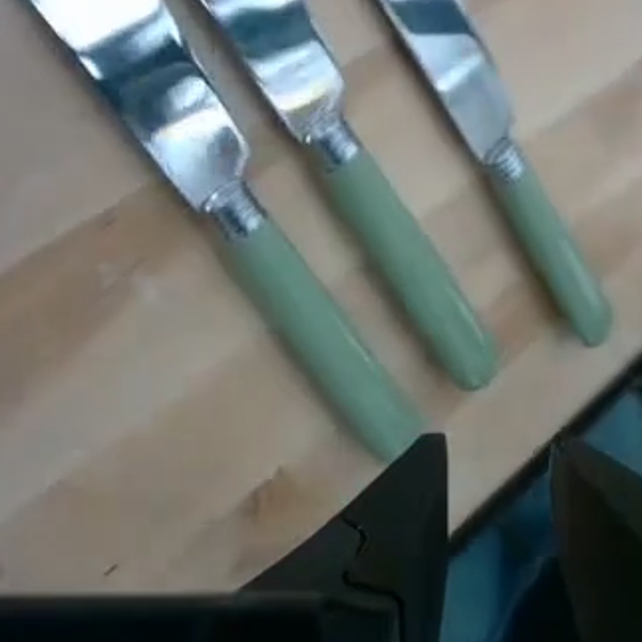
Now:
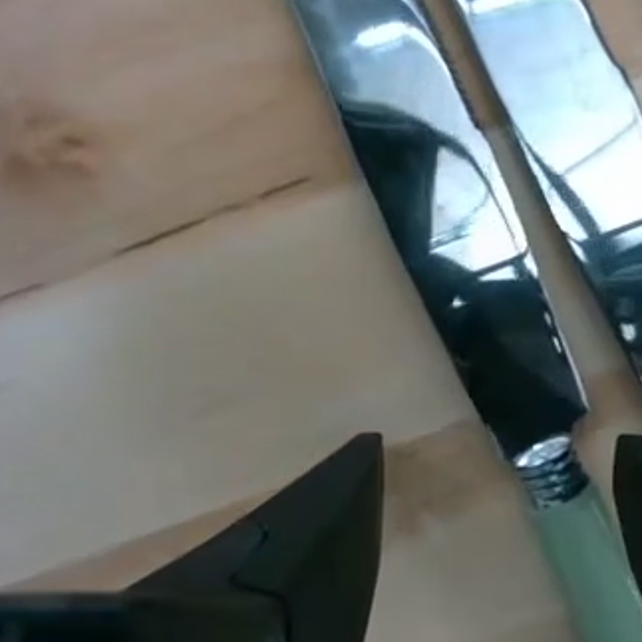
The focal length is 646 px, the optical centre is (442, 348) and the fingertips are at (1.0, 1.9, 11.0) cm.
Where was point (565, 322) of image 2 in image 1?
[219, 85]
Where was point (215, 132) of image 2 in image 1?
out of view
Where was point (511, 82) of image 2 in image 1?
out of view
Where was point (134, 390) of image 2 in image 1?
out of view
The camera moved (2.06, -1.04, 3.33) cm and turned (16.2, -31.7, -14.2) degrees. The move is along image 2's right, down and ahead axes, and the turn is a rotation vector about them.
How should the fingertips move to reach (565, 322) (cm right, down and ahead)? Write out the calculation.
Match in image 1: (219, 85)
Lens distortion: small
With the camera's turn undone = (219, 85) rotated by (-16.2, 31.7, 14.2) degrees = (633, 286)
Parallax in x = 633 - 565 = 68 px
Pixels from centre = 633 - 442 = 191 px
Depth = (focal length · move right - pixels from centre · move ahead) / parallax = (646 · 2.06 - 191 · 3.33) / 68 = (1330.76 - 636.03) / 68 = 694.73 / 68 = 10.2 cm
Right of the camera = (x - centre x) · depth / focal length = (565 - 442) · 10.2 / 646 = 1.9 cm
Down from the camera = (y - centre y) · depth / focal length = (322 - 348) · 10.2 / 646 = -0.4 cm
Offset = (right, down, depth) - fingertips = (1.9, -0.4, 10.2) - (1.0, 1.9, 11.0) = (0.9, -2.3, -0.8) cm
Between the fingers? no
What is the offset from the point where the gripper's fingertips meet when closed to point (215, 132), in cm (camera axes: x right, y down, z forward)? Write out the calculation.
Match in image 1: out of view, so can't triangulate
Depth by eye ≈ 9.4 cm
Right of the camera = (x - centre x) · depth / focal length = (215 - 442) · 9.4 / 646 = -3.3 cm
Down from the camera = (y - centre y) · depth / focal length = (132 - 348) · 9.4 / 646 = -3.1 cm
Offset = (right, down, depth) - fingertips = (-3.3, -3.1, 9.4) - (1.0, 1.9, 11.0) = (-4.3, -5.0, -1.6) cm
Between the fingers? no
